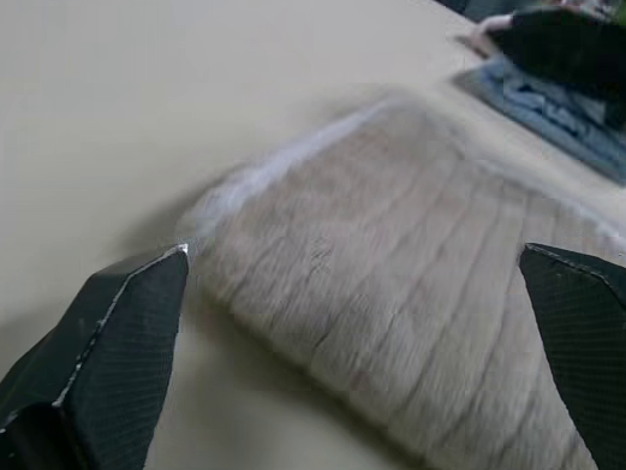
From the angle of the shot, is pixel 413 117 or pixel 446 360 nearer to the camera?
pixel 446 360

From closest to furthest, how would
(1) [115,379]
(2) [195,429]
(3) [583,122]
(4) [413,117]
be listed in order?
(1) [115,379]
(2) [195,429]
(4) [413,117]
(3) [583,122]

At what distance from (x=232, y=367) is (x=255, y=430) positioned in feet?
0.05

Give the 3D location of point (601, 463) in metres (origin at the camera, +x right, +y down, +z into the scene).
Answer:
(0.046, 0.036, 0.076)

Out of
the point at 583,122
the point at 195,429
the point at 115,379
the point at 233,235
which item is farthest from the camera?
the point at 583,122

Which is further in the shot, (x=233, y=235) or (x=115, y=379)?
(x=233, y=235)

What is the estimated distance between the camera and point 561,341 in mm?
88

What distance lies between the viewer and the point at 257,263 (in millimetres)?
135

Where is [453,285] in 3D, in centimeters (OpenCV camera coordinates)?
(4.6, 1.6, 15.5)

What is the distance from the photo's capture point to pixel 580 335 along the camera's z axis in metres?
0.08

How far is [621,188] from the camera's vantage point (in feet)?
1.23

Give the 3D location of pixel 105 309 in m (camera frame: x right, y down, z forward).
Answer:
(-0.029, 0.011, 0.067)

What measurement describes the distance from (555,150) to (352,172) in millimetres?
270

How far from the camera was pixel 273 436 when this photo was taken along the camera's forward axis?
11.3 cm

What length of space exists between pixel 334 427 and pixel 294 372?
17mm

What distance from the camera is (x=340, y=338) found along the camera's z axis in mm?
127

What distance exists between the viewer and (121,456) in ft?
0.22

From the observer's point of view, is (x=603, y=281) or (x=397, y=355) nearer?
(x=603, y=281)

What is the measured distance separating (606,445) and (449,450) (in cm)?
5.2

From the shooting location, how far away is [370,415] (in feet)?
0.40

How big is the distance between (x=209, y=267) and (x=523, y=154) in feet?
0.96

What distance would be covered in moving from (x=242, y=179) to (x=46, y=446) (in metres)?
0.12

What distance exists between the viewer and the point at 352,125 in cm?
23.6
